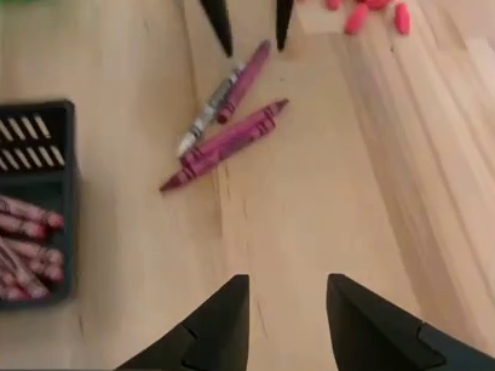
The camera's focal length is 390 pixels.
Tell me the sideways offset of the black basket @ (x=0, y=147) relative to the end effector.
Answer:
Left by 6.3 in
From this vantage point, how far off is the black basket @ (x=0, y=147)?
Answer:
About 8.9 in
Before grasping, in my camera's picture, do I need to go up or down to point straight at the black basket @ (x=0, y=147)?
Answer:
Up
